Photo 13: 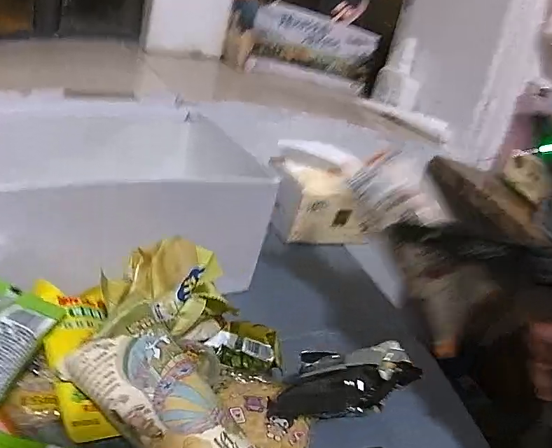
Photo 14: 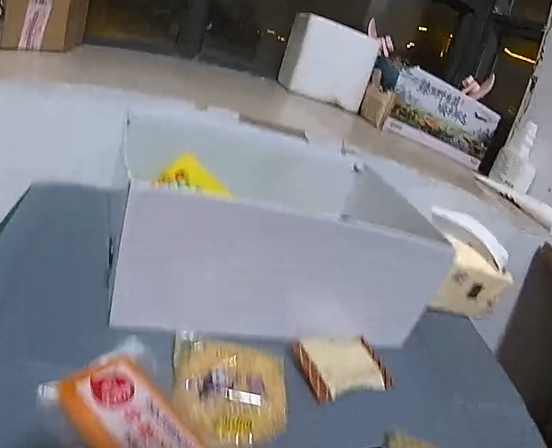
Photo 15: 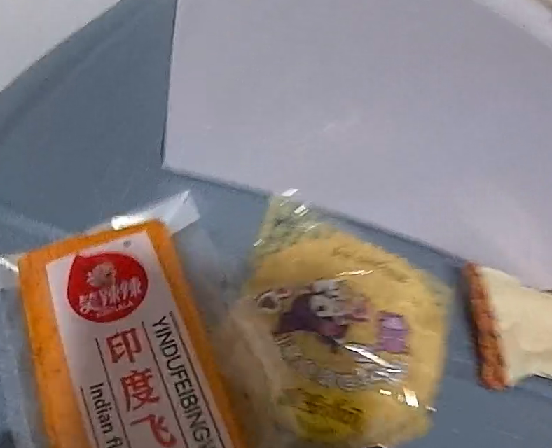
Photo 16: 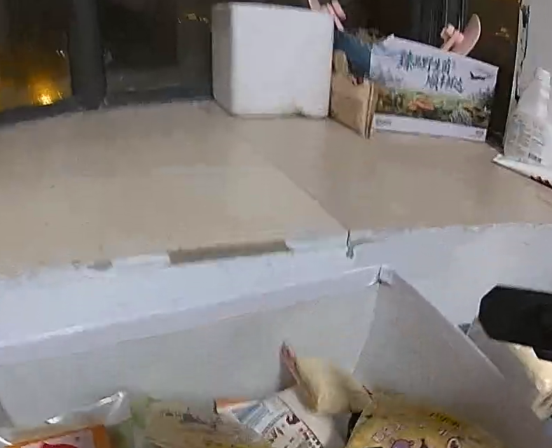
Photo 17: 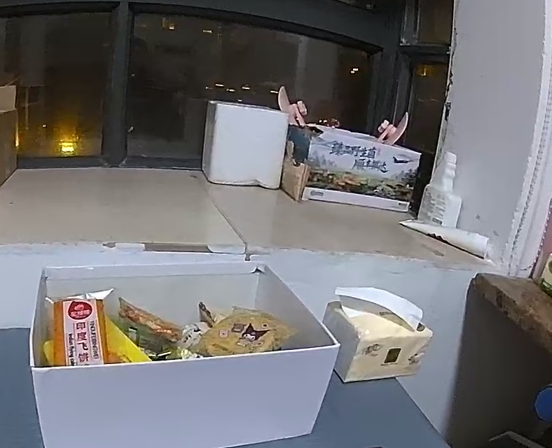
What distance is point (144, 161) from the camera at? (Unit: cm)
104.7
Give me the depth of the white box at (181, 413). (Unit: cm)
34.8
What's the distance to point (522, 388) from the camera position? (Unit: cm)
101.3
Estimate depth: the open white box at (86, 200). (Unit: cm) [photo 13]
27.6
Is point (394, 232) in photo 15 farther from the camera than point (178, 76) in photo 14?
no
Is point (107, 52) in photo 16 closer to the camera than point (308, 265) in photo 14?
no
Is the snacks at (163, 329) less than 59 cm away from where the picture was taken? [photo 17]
yes
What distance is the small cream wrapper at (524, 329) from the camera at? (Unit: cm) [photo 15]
17.1
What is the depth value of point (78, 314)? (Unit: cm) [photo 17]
39.8
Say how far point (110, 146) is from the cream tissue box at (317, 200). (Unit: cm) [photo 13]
24.4
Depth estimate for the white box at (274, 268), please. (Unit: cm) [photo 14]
31.2
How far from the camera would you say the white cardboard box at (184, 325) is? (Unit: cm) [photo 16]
25.0
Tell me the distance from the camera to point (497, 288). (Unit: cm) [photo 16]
13.8
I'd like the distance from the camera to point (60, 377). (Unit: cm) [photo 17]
28.8
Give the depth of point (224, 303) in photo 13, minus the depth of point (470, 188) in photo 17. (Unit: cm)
-58.1
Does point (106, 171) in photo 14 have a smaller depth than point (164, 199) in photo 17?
yes
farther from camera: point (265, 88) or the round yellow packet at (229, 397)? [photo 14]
point (265, 88)
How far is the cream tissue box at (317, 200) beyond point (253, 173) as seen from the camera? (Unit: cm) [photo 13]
10.4
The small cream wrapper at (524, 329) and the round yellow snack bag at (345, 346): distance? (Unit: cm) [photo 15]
10.4
